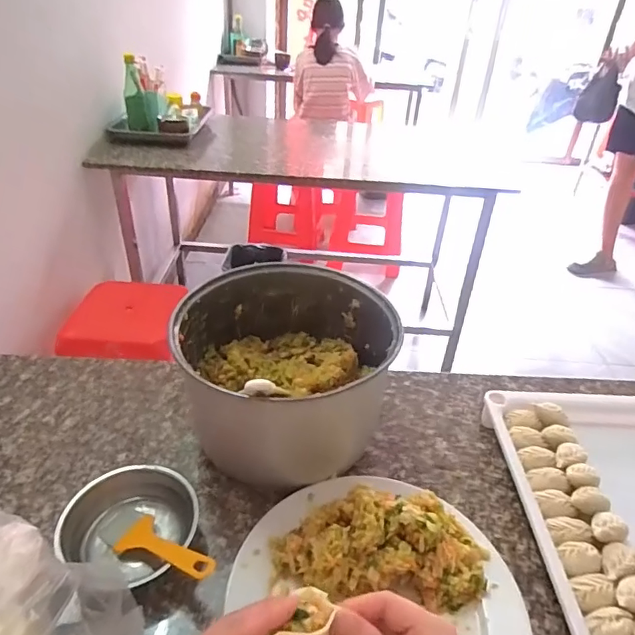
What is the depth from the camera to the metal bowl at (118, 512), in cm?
47.1
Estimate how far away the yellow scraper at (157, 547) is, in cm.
44.4
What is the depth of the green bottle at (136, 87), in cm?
143.1
